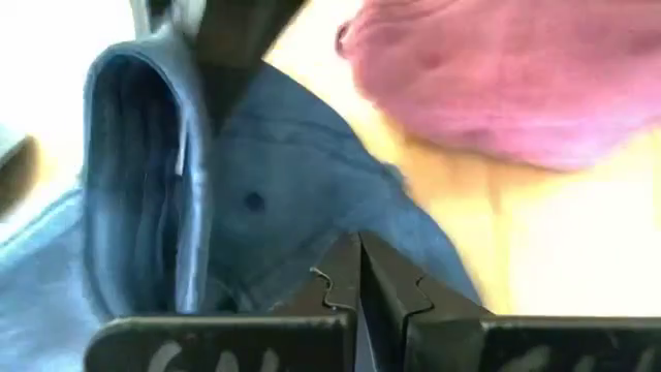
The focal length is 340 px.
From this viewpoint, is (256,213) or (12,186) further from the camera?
(12,186)

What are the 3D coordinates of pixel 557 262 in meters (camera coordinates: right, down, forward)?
(0.106, 0.035, 0.158)

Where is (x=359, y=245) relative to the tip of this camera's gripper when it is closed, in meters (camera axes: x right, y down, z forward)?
(-0.003, -0.004, -0.018)

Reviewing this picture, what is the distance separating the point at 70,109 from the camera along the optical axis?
0.236 meters

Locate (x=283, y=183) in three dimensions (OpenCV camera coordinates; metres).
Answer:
(-0.027, -0.003, 0.182)

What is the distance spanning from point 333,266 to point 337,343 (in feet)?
0.138

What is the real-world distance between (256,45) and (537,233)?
0.155 meters

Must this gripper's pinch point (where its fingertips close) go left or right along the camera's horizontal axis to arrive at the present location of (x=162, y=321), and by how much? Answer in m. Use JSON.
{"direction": "left", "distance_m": 0.028}

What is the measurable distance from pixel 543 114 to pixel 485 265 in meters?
0.077

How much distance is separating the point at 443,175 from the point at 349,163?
0.051 m

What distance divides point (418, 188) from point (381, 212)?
0.024 metres

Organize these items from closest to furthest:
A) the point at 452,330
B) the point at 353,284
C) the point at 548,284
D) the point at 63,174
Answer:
the point at 452,330 < the point at 353,284 < the point at 548,284 < the point at 63,174

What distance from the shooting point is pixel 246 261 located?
0.575ft

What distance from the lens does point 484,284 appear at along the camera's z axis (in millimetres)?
158

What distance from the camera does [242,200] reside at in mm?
177

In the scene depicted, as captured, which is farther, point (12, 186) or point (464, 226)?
point (12, 186)

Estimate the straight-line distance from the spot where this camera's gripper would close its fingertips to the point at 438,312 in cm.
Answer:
5.2

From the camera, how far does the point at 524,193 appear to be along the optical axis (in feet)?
0.564

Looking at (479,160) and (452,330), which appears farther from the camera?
(479,160)

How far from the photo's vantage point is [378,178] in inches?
7.20

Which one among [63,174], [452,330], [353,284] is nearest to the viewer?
[452,330]

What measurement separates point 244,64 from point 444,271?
0.415 feet

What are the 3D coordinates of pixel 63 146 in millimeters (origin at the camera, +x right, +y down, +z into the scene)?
(-183, -29, 224)

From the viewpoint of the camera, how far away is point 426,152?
18.8 cm

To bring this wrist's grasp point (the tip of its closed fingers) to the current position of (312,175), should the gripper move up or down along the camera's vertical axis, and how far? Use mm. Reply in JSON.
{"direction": "up", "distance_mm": 27}

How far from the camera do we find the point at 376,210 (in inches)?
7.02

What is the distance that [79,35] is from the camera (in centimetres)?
26.4
